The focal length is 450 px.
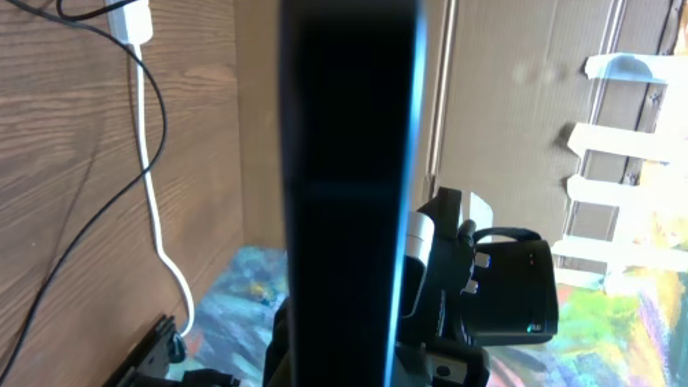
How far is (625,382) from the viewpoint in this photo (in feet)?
3.666

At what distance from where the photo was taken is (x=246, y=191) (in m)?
1.045

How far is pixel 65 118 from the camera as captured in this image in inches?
17.86

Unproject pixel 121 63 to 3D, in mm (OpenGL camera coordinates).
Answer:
(-276, 161, -545)

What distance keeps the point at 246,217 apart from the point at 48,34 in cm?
67.7

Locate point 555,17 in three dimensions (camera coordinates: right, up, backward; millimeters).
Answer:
(404, 338, -874)

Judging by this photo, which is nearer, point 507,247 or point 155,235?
point 507,247

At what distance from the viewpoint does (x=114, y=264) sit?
0.556 meters

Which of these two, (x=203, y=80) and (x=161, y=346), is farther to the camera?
(x=203, y=80)

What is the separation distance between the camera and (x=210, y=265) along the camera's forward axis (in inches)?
34.51

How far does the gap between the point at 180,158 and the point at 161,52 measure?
167 millimetres

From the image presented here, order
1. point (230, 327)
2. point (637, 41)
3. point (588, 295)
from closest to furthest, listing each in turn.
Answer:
point (637, 41), point (588, 295), point (230, 327)

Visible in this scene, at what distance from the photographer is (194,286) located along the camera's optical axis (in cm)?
80.6

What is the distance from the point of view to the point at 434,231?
168 millimetres

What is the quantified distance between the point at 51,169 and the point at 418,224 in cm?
42.6

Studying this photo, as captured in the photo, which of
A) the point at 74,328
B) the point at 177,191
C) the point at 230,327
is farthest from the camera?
the point at 230,327

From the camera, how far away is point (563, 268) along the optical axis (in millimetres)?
1037

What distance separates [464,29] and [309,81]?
939 mm

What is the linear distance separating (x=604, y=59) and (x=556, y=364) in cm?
73.1

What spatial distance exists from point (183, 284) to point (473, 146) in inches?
25.38

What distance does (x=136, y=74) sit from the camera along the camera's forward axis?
580 mm

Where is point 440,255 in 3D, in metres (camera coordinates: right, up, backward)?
(0.037, -0.024, -0.174)
